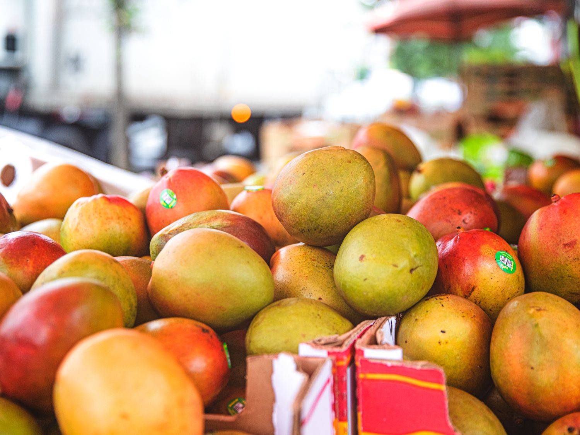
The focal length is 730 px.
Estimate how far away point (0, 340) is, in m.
0.600
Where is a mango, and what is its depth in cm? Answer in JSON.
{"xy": [97, 272], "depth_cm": 68.0}
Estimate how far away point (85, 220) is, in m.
0.840
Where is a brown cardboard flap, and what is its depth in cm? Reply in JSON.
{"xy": [340, 338], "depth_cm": 68.8}
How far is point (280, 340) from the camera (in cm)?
69.7
